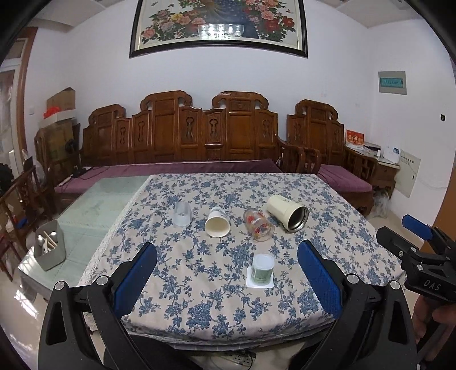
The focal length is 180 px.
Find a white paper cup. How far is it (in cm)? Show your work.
Position in the image: (217, 222)
Edge pixels: (207, 218), (230, 227)
Size in pixels = √((230 - 207)² + (227 - 218)²) = 25 px
Real size ≈ 7.2 cm
Distance = focal length · real size / size in pixels = 180 · 7.2 / 25 = 51.8 cm
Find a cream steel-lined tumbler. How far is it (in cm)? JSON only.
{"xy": [288, 213], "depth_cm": 49.8}
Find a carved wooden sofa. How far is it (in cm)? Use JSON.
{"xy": [182, 137], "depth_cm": 152.6}
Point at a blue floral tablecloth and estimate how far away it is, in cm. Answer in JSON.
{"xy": [199, 299], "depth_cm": 32.1}
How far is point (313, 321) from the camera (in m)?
0.277
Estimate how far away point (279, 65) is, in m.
1.319
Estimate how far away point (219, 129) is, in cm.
152.6
